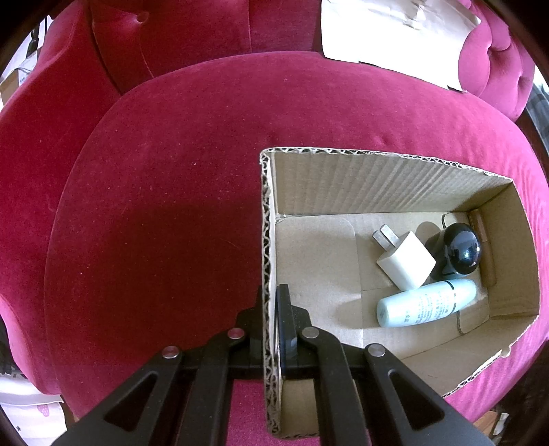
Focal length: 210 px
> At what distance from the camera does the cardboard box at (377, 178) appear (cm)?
9.8 centimeters
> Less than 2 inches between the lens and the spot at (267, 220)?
no
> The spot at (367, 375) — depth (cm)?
5.7 centimeters
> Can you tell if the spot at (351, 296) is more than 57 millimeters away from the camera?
yes
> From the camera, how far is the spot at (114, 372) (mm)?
111 millimeters
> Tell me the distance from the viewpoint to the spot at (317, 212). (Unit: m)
0.137 meters
